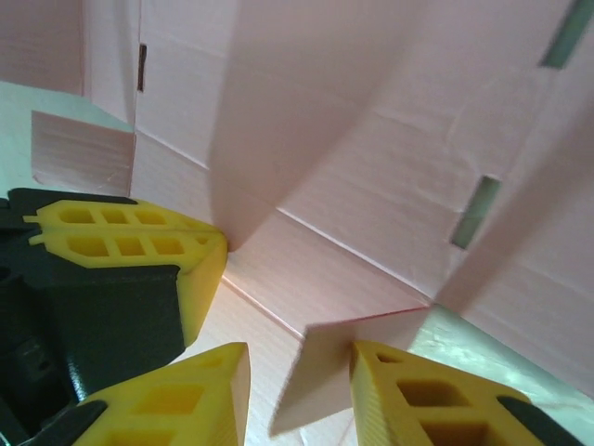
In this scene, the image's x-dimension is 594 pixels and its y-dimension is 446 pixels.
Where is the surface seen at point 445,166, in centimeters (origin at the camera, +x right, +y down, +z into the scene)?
(4.0, -1.5, 9.5)

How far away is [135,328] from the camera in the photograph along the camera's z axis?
0.107m

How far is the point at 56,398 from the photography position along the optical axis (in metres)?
0.109

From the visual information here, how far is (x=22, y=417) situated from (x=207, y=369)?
72mm

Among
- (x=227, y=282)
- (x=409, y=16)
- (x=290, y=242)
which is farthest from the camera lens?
(x=227, y=282)

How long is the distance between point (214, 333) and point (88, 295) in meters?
0.082

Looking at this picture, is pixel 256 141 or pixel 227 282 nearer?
pixel 256 141

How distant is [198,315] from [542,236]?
0.336 ft

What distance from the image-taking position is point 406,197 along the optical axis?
0.103 metres

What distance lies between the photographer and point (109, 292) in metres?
0.096

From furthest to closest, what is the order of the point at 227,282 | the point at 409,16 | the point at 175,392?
the point at 227,282, the point at 409,16, the point at 175,392

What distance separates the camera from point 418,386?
0.233 ft

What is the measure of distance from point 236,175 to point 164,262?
0.146ft

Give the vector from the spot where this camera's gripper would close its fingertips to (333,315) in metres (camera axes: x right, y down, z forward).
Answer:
(0.013, -0.004, 0.033)

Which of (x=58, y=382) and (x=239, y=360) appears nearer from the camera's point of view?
(x=239, y=360)

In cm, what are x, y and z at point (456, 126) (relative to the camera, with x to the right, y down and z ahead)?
(4.1, -2.5, 9.2)

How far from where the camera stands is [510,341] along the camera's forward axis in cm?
9.4

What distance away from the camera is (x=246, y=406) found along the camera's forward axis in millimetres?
91

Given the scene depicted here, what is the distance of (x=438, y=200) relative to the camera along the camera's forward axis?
98mm

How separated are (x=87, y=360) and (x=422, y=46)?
0.408 ft

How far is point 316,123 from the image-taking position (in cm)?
11.5

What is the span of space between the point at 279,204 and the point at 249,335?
0.197 ft

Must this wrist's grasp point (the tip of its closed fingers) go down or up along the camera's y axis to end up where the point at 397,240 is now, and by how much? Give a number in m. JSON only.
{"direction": "up", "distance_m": 0.030}

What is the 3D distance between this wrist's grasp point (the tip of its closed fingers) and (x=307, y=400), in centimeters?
1.3

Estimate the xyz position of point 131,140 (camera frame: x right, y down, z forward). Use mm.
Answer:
(-78, -40, 176)

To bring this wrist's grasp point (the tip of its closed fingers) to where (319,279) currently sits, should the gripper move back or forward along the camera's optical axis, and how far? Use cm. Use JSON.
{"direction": "forward", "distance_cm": 3.3}

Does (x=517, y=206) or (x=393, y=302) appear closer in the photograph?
(x=517, y=206)
